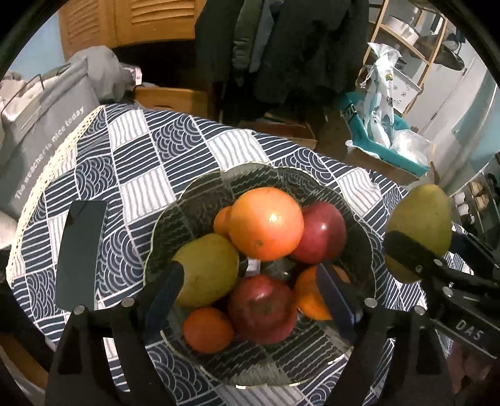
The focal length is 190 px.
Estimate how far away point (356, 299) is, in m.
0.072
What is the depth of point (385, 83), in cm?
32.2
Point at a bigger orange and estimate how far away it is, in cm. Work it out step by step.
Location: (266, 223)
Edge pixels: (229, 224), (303, 224)
Apparent size = 303 - 229 = 74 px
Physical size ≈ 6.4 cm
Depth = focal length · physical size / apparent size = 190 · 6.4 / 74 = 16.4 cm
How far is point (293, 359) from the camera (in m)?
0.167
